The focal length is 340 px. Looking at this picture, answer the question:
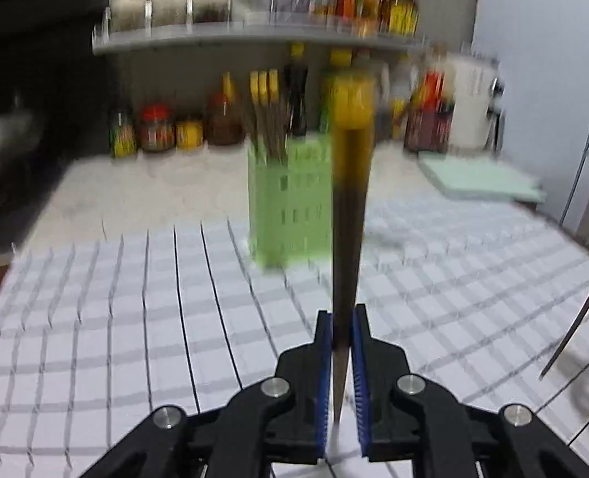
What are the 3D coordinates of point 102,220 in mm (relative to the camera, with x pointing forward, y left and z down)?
(497, 314, -29)

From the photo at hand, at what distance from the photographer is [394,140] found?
889mm

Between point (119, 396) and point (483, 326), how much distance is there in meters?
0.36

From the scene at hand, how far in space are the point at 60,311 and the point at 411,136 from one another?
79.5cm

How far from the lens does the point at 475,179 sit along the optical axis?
676mm

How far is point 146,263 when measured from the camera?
0.40 metres

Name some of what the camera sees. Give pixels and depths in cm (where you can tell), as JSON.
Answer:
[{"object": "green slotted holder", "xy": [281, 202], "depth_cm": 36.6}, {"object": "checked cloth", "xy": [114, 336], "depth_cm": 29.5}, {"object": "dark brown chopstick", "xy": [349, 196]}]

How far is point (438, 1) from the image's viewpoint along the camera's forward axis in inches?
31.36

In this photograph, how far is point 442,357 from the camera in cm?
28.6

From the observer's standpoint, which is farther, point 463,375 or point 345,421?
point 463,375

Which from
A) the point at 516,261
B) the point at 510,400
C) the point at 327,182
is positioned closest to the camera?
the point at 510,400

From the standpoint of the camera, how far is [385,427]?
68mm

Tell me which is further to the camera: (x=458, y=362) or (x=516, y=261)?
(x=516, y=261)

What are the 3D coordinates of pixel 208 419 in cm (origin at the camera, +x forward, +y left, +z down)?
(7.4, 2.2, 4.4)

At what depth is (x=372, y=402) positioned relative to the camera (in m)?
0.08

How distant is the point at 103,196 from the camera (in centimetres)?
57.4

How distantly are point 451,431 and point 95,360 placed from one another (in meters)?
0.31

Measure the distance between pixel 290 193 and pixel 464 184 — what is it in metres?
0.45
